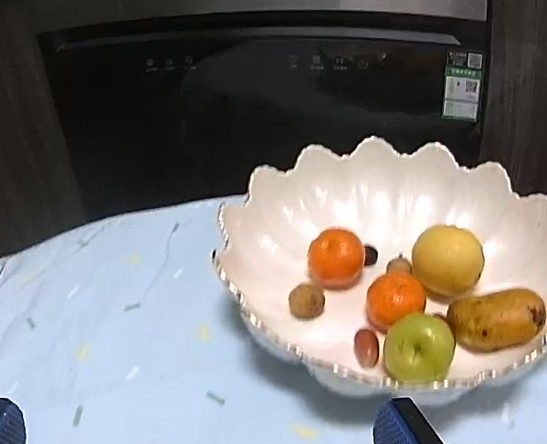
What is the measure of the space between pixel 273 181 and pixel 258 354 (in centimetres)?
15.9

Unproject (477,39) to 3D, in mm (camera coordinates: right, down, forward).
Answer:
(234, -208, 517)

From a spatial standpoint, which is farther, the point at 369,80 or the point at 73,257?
the point at 369,80

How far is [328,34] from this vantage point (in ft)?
1.83

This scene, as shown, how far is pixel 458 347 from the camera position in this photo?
0.35 m

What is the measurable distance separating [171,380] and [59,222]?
0.55 m

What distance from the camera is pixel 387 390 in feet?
0.90

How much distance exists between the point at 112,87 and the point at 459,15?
456 mm

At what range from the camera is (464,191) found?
0.45 metres

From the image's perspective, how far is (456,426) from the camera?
11.90 inches

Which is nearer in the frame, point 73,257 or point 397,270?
point 397,270

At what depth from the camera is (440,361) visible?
30.0 cm

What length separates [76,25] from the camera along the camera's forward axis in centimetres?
61.3

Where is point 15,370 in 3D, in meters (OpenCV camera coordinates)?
(-0.200, 0.115, 0.346)

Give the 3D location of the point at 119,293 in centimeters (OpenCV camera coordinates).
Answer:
(-13.3, 6.1, 42.3)

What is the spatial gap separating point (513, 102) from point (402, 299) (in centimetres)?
34.2

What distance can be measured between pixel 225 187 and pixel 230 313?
342mm

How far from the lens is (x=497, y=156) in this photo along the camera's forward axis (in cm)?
59.3

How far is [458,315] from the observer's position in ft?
1.13

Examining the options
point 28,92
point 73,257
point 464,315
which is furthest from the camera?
point 28,92

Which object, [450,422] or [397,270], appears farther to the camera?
[397,270]

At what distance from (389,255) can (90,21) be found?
47.9 cm

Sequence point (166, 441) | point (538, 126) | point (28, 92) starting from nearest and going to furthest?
1. point (166, 441)
2. point (538, 126)
3. point (28, 92)
